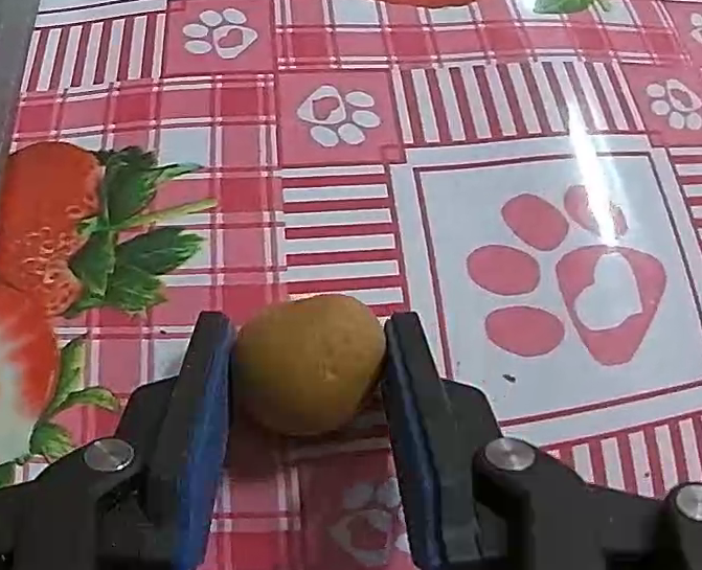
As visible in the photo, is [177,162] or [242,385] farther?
[177,162]

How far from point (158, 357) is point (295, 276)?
3.3cm

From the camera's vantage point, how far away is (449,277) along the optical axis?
0.139 m

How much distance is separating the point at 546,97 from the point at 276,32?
0.074 meters

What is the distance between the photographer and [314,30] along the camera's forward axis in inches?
6.36

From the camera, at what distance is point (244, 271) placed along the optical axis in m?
0.136

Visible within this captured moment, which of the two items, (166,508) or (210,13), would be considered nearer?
(166,508)

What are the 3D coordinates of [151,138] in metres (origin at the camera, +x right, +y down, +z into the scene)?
(-0.048, -0.034, 0.145)

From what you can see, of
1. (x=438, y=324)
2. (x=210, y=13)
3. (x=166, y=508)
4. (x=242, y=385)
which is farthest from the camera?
(x=210, y=13)

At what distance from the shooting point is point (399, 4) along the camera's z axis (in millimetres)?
167

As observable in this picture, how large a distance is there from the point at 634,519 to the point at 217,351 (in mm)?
70

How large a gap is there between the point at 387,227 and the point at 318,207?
1.6cm

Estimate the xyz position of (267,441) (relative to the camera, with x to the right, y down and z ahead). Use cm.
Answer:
(-1.6, 3.1, 12.3)

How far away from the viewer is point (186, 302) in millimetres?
132

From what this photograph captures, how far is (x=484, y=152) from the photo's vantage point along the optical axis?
0.151 metres

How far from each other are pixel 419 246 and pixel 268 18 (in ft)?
0.250

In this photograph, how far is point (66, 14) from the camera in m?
0.160

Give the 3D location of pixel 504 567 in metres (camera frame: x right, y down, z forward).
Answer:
(0.019, 0.035, 0.072)

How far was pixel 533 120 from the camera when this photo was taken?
0.511ft

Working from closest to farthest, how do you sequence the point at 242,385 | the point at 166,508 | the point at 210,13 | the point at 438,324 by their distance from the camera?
the point at 166,508 < the point at 242,385 < the point at 438,324 < the point at 210,13

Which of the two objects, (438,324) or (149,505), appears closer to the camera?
(149,505)

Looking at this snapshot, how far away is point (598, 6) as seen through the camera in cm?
17.3

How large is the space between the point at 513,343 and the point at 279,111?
7.7cm
